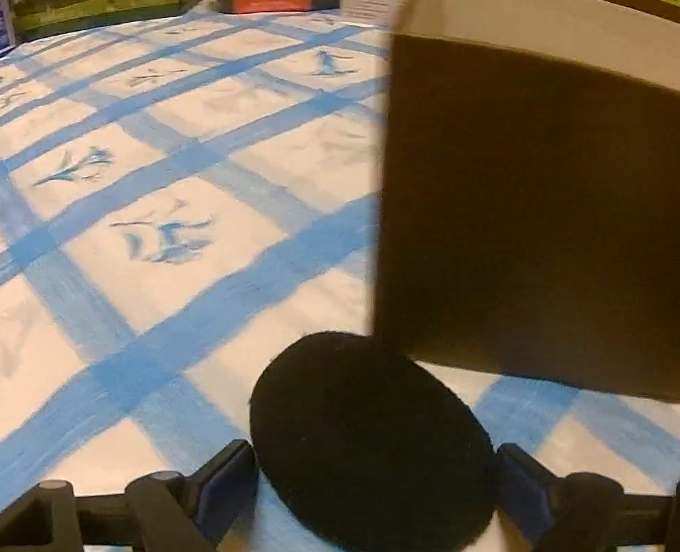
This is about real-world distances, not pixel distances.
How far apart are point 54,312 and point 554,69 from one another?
212mm

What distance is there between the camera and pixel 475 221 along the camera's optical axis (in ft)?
0.457

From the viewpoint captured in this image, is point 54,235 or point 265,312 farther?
point 54,235

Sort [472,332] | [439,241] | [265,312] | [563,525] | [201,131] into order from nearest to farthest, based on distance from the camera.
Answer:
[563,525], [439,241], [472,332], [265,312], [201,131]

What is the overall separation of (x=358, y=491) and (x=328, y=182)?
0.184m

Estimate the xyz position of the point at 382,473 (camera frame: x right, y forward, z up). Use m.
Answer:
(0.011, 0.130, -0.053)

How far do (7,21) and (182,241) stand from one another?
2.052 feet

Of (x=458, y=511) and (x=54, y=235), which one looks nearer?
(x=458, y=511)

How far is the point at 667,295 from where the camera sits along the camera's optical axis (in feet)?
0.452

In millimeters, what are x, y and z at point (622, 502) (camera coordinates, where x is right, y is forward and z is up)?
(55, 82, -43)

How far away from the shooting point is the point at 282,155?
29.8 centimetres

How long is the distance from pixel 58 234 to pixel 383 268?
0.186 m

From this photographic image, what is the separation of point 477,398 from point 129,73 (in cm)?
42.6

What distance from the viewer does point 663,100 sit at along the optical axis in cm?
9.9

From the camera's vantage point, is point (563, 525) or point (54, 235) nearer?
point (563, 525)

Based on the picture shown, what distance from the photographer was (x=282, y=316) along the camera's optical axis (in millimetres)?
203

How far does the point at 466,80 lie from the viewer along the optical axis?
0.114m

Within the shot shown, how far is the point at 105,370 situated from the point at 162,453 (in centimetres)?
4.6

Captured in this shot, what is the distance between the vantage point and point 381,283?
0.538ft

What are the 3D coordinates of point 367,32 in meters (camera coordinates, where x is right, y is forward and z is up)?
(0.025, 0.495, 0.257)

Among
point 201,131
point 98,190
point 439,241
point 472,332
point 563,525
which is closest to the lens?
point 563,525

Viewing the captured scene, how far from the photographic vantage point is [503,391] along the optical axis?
176mm

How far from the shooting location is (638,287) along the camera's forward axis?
0.455ft
